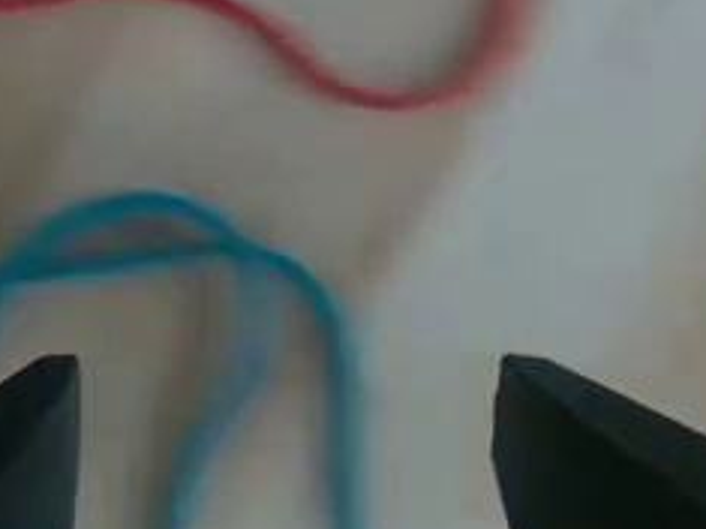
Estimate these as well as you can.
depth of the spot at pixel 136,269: 11.3 cm
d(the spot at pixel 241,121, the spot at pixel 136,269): 2.2 cm
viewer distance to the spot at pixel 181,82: 11.3 cm
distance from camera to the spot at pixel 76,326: 11.2 cm
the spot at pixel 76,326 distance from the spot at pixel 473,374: 5.2 cm
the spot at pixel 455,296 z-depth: 12.9 cm
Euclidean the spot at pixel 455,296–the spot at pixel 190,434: 3.8 cm
